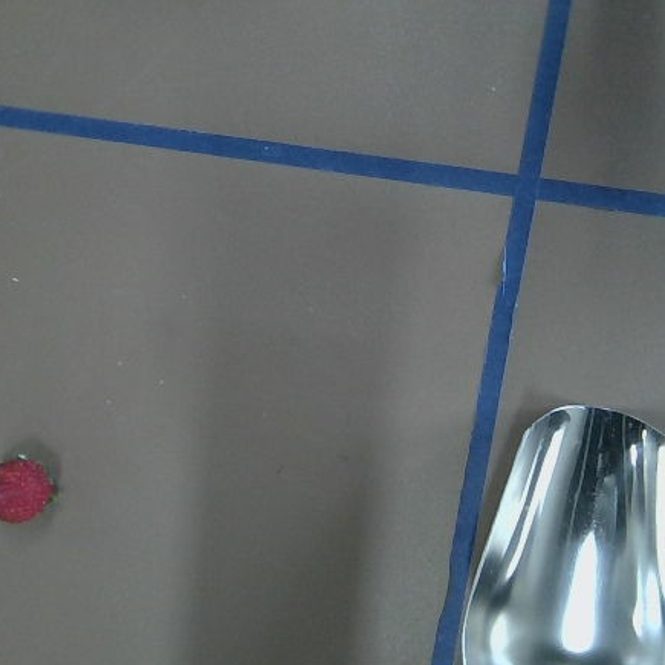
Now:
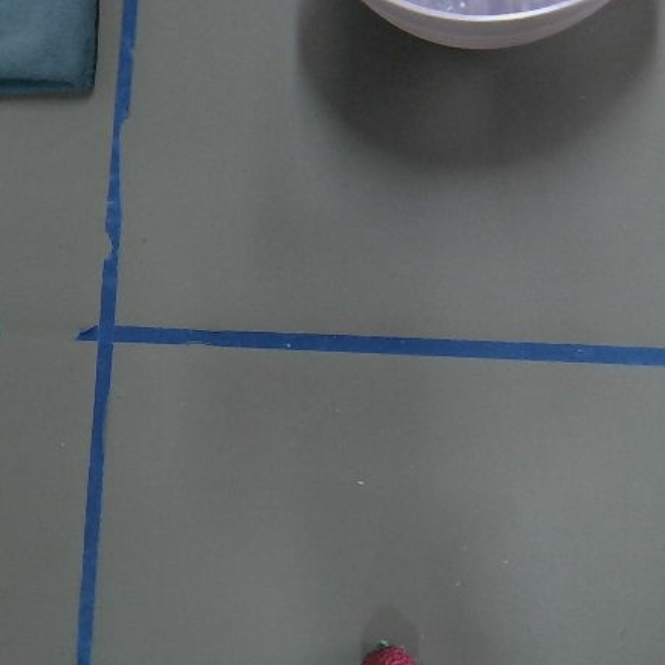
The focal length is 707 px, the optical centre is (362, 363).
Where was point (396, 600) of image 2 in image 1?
[42, 413]
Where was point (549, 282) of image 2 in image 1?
[243, 63]
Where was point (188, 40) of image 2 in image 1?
out of view
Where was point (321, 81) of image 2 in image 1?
out of view
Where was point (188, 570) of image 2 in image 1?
out of view
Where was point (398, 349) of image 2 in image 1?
[68, 129]
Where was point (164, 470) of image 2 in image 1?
out of view
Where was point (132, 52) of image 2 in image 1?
out of view
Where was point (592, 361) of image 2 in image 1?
[279, 162]
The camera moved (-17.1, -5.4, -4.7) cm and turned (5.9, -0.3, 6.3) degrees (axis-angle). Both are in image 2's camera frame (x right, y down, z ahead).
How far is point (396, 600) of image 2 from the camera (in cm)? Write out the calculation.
Same point in image 1: (42, 413)
Lens distortion: small
Without the rotation = (42, 413) rotated by (-5.9, 0.3, -6.3) degrees = (53, 522)
Disparity in x = 53 - 396 = -343 px
Pixels from centre = 53 - 362 = -309 px
Depth = (focal length * move right - pixels from centre * move ahead) / disparity = (707 * (-17.1) - (-309) * (-4.7)) / (-343) = (-12089.7 - 1452.3) / (-343) = -13542 / (-343) = 39.5 cm
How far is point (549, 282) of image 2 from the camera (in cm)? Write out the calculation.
Same point in image 1: (243, 63)
Lens distortion: small
Without the rotation = (243, 63) rotated by (-5.9, 0.3, -6.3) degrees = (224, 160)
Disparity in x = 224 - 549 = -325 px
Pixels from centre = 224 - 362 = -138 px
Depth = (focal length * move right - pixels from centre * move ahead) / disparity = (707 * (-17.1) - (-138) * (-4.7)) / (-325) = (-12089.7 - 648.6) / (-325) = -12738.3 / (-325) = 39.2 cm
